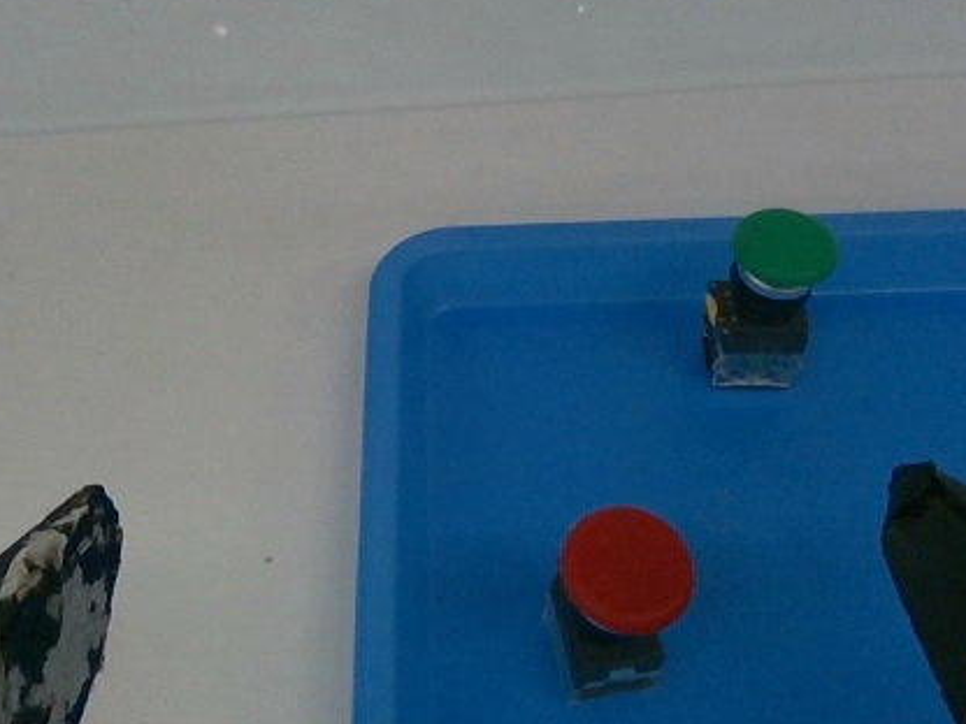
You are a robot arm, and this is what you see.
How deep is the red button seen at <623, 581> relative to the fingertips, in the gripper's pointing direction?
4.4 inches
What vertical offset, in the gripper frame, lies between the red button seen at <623, 581> and the gripper's approach axis?
5.1 inches down
How far across, left or right, is the red button seen at <623, 581> from the jaws?
1.9 inches right
